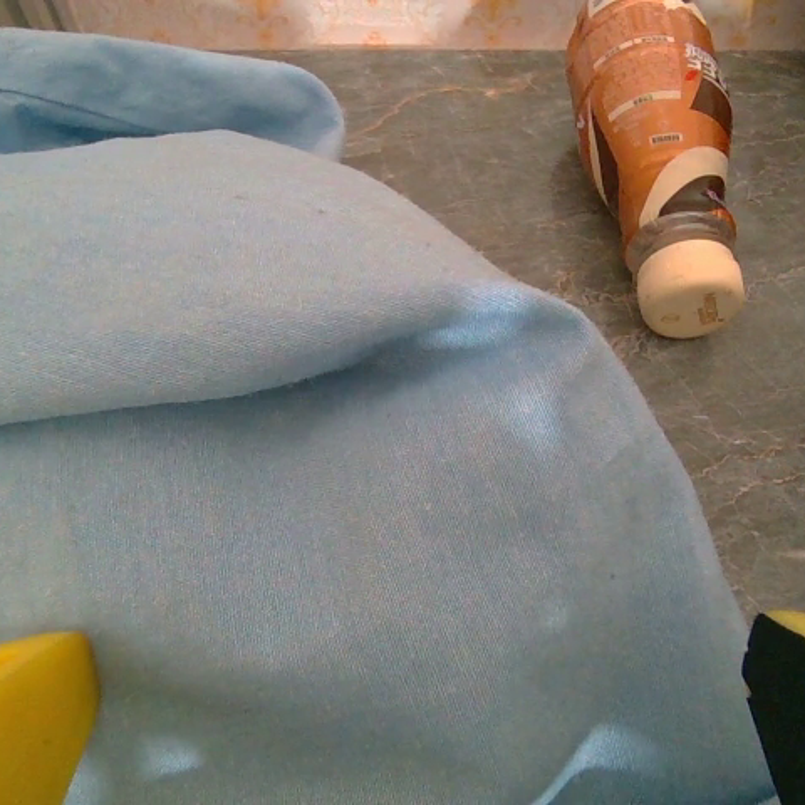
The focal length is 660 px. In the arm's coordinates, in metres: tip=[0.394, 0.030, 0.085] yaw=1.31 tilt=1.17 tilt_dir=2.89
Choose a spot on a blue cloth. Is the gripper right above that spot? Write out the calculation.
Blue cloth: pixel (222, 418)
Where the gripper would land: (417, 648)
Error right in the image ≈ -0.030 m
Error up in the image ≈ 0.029 m
Image right, in the arm's axes = (cos(yaw), sin(yaw)) = (cos(1.31), sin(1.31)) = (0.258, 0.966)
Image up, in the arm's axes = (-sin(yaw), cos(yaw)) = (-0.966, 0.258)
Move = error right × image right + error up × image up = -0.030 × (0.258, 0.966) + 0.029 × (-0.966, 0.258) = (-0.036, -0.021) m
Goal = tip + move = (0.394, 0.030) + (-0.036, -0.021) = (0.358, 0.009) m
Length of the move = √((-0.036)² + (-0.021)²) = 0.042 m
Lined up (within 0.02 m)? 0.042 ≥ 0.02, so no
